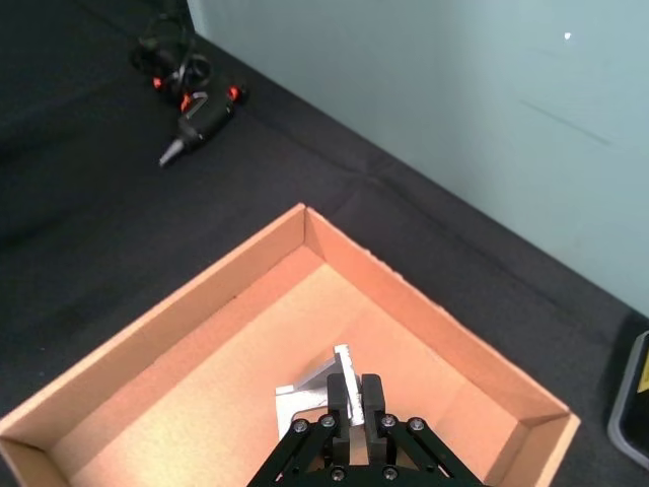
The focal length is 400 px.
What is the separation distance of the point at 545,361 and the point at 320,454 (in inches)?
8.03

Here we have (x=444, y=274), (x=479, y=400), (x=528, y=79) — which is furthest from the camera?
(x=528, y=79)

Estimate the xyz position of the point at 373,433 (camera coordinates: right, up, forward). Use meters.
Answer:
(0.017, -0.064, 0.135)

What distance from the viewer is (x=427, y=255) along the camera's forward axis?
30.6 centimetres

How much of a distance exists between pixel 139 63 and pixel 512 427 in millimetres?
422

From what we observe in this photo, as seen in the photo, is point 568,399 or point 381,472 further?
point 568,399

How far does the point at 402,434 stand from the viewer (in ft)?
0.417

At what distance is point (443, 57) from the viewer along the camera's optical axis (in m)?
0.569

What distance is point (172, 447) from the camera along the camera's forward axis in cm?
21.5

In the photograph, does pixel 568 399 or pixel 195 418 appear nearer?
pixel 195 418

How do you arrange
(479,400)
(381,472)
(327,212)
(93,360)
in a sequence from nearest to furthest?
(381,472) < (93,360) < (479,400) < (327,212)

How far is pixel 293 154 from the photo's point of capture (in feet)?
1.177

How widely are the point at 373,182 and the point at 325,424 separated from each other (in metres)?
0.244

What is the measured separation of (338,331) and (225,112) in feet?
0.751

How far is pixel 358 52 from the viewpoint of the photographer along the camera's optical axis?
67.2 cm

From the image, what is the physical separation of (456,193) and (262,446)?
588 mm

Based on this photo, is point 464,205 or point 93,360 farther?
point 464,205

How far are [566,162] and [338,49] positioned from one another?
41.6 centimetres

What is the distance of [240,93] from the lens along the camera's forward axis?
1.265 ft

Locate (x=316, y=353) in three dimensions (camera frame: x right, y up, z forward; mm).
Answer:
(-4, -69, 253)

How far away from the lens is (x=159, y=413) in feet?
0.737

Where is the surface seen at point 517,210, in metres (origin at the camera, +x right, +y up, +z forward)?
(0.309, 0.054, 0.633)

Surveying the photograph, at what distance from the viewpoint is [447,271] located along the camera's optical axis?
0.299 metres
